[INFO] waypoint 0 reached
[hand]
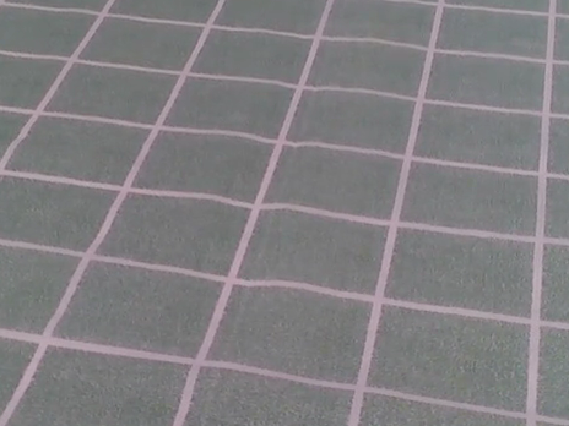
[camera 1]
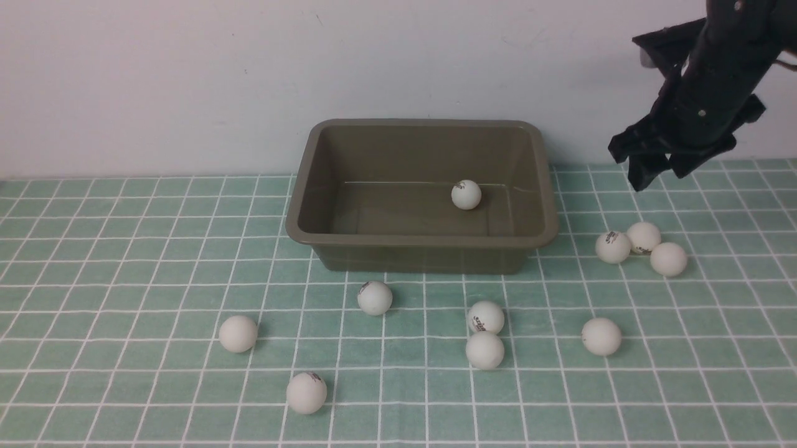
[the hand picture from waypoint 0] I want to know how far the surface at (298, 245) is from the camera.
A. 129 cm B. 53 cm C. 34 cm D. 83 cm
C
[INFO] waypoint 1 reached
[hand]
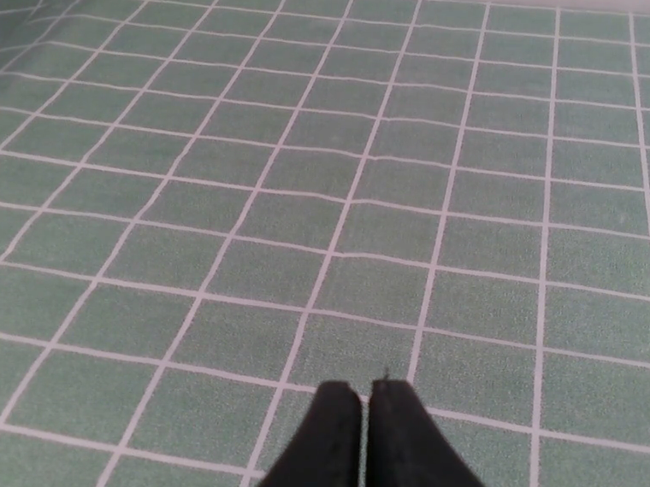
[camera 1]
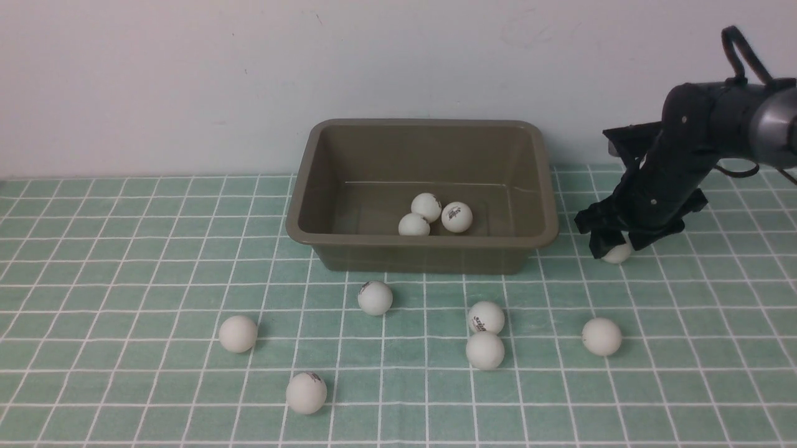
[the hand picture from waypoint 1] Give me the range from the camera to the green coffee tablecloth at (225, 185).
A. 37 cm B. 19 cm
A
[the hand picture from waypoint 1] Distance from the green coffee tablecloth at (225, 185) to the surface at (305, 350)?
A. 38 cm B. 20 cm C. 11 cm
C
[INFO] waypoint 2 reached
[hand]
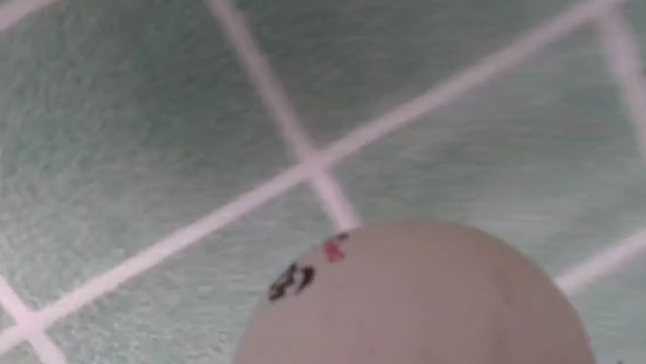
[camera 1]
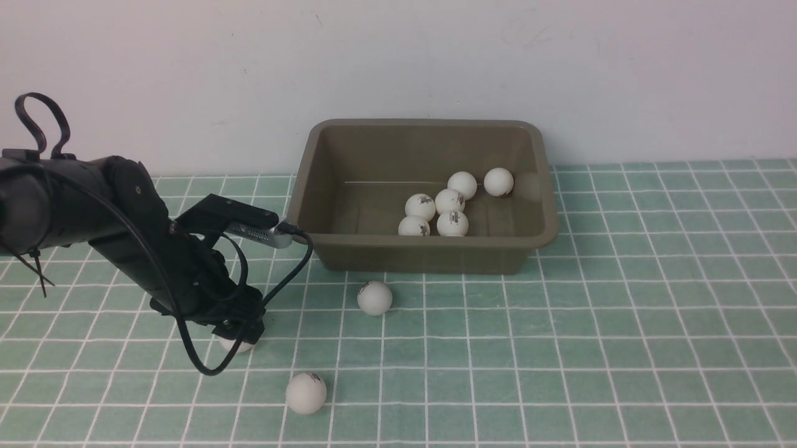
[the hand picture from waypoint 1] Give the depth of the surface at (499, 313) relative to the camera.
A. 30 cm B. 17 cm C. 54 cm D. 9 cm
A
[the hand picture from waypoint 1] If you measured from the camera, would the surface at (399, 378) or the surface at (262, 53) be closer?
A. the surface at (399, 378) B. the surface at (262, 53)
A
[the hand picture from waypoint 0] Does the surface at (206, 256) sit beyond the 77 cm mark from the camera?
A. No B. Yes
A
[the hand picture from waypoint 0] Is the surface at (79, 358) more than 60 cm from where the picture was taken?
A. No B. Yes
A
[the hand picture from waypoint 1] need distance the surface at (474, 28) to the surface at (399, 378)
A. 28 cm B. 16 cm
A
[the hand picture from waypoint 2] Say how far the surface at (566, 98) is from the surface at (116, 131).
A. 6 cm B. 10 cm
A
